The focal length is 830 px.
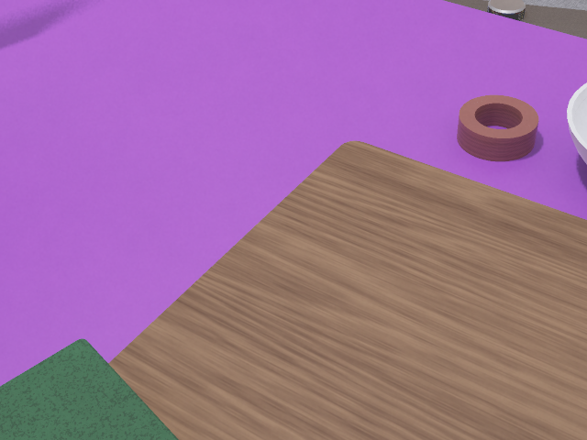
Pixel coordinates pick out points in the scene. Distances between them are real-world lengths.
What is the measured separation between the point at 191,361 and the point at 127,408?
0.073 meters

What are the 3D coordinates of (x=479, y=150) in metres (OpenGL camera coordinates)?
(0.125, 0.047, -0.557)

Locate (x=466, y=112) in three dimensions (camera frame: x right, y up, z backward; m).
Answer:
(0.119, 0.074, -0.569)

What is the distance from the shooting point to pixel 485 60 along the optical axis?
0.658 meters

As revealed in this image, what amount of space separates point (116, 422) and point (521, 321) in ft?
0.722

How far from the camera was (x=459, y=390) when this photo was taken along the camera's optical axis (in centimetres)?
41.4

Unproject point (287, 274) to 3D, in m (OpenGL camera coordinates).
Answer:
(-0.003, -0.032, -0.483)

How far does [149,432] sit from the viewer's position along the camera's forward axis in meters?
0.357

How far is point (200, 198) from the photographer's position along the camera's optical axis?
1.777ft

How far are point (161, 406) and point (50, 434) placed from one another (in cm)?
6.9

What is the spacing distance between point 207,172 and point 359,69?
16.9cm

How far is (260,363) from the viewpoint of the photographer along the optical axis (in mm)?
434

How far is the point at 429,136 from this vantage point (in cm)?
58.3

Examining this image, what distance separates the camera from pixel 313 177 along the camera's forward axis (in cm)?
55.2

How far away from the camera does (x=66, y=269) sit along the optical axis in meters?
0.496

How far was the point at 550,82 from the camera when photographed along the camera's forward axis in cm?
62.8
